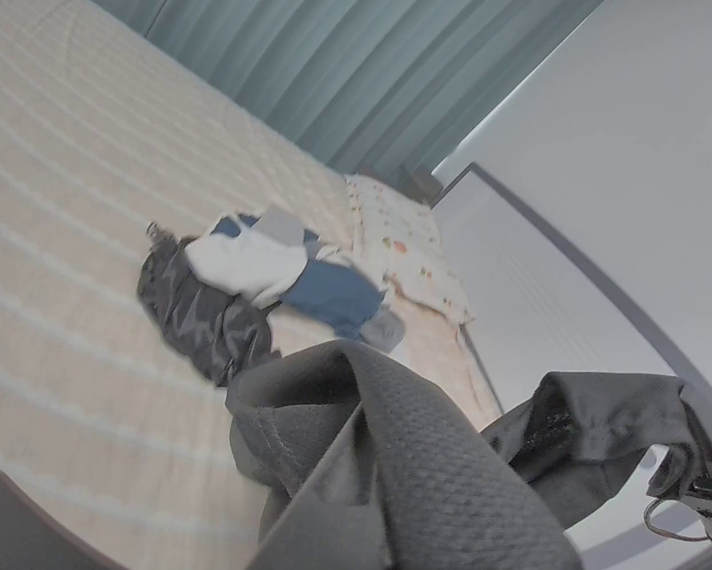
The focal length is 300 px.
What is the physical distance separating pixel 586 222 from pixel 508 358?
465 millimetres

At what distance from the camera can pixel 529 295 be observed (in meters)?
0.773

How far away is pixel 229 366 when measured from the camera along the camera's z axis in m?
0.357

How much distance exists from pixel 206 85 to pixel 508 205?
1.276 metres

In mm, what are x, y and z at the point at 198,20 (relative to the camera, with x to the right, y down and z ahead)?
(-822, -1211, 1017)

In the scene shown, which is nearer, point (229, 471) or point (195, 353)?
point (229, 471)

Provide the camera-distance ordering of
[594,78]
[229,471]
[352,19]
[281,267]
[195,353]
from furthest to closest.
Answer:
[352,19] > [594,78] > [281,267] > [195,353] > [229,471]

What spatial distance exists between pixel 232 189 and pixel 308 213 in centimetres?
23.3

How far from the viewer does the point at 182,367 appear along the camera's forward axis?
1.138ft

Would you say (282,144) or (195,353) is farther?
(282,144)

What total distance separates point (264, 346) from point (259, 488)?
170mm

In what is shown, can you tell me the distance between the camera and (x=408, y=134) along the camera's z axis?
1489 millimetres

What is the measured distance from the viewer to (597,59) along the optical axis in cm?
82.2

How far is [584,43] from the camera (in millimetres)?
916

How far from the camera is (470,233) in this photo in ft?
3.577

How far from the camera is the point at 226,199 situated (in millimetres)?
622

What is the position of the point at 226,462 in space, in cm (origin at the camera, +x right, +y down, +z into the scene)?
(-14.8, 20.1, 30.8)

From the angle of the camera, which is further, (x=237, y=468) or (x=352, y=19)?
(x=352, y=19)

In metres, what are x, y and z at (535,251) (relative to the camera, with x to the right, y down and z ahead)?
(0.551, -0.092, 0.810)

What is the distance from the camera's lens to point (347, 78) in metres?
1.264

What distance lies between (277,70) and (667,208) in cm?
165.9

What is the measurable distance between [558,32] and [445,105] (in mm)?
846

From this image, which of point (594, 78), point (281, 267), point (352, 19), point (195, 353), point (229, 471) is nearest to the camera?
point (229, 471)
